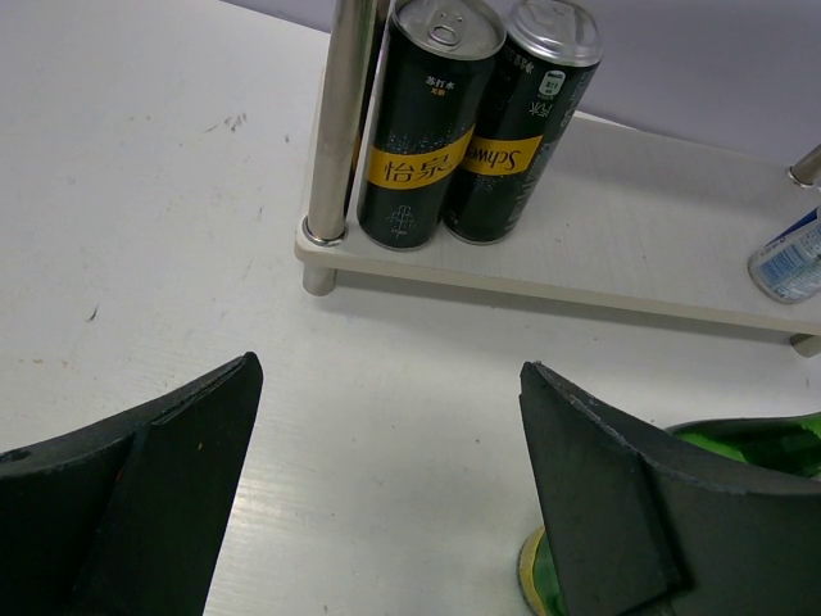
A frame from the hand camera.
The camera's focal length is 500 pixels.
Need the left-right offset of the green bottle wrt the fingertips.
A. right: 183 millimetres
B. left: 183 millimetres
A
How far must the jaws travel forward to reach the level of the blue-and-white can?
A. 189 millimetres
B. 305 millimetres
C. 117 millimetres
A
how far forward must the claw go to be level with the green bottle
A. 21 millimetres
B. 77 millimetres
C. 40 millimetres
A
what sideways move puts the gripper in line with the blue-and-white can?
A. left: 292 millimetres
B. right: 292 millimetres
B
